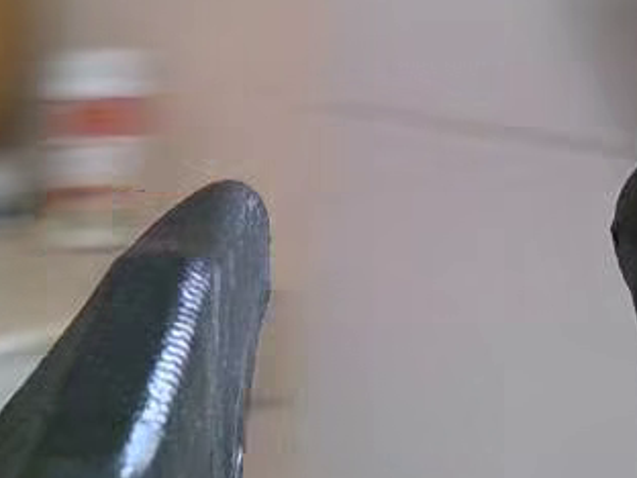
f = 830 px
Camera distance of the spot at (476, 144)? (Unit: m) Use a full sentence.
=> The estimated depth of the spot at (476, 144) from the camera is 0.352 m.
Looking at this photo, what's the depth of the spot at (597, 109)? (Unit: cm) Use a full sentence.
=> The distance from the camera to the spot at (597, 109) is 32.7 cm.
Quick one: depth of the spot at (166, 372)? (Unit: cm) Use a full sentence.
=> From where the picture was taken, the spot at (166, 372) is about 6.4 cm away.
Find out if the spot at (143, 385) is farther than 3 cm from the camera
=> Yes.
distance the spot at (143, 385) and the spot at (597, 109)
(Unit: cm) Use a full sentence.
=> A straight line from the spot at (143, 385) to the spot at (597, 109) would be 29.9 cm long.
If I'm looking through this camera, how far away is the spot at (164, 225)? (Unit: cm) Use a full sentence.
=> Seen from the camera, the spot at (164, 225) lies at a depth of 8.4 cm.
